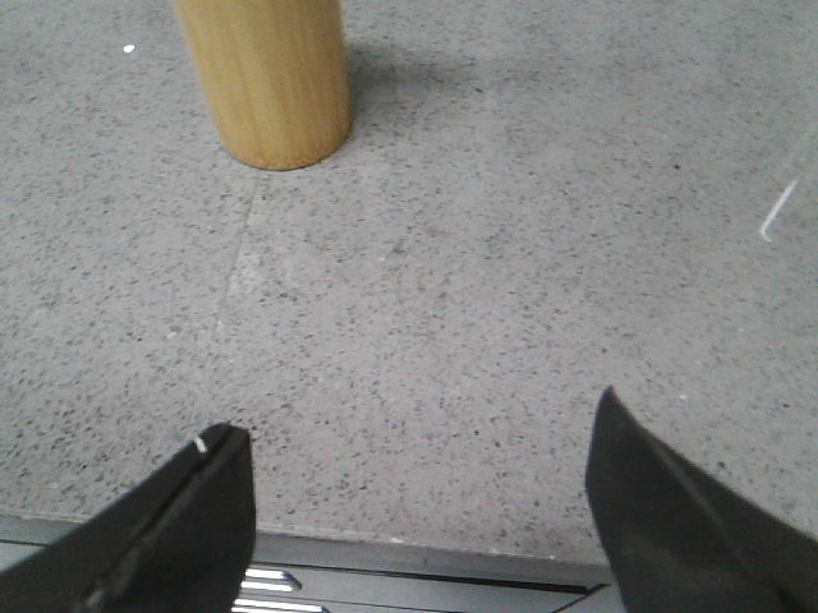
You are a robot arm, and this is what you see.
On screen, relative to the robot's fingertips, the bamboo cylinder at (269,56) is higher.
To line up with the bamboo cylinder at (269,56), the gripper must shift left.
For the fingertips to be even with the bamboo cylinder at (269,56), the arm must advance 219 millimetres.
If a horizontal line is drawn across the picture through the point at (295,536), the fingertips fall above it.
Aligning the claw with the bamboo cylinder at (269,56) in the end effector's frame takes 69 millimetres left and 70 millimetres up.
